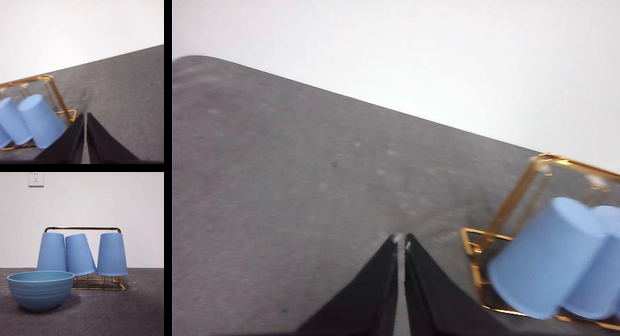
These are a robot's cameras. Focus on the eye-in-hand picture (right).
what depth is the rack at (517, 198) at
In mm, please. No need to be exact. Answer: Approx. 368 millimetres
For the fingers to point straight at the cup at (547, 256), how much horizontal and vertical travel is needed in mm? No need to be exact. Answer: 140 millimetres right, 117 millimetres down
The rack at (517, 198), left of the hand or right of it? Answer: Right
